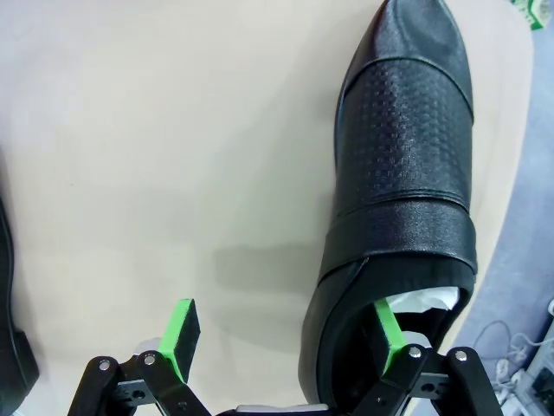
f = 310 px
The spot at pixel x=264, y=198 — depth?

It's roughly 20.0 cm from the lens.

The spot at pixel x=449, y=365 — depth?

It's roughly 8.2 cm from the lens.

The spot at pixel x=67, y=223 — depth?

It's roughly 20.5 cm from the lens.

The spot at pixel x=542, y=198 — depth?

It's roughly 107.8 cm from the lens.

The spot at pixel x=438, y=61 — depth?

It's roughly 14.1 cm from the lens.

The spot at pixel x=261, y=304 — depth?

It's roughly 21.9 cm from the lens.

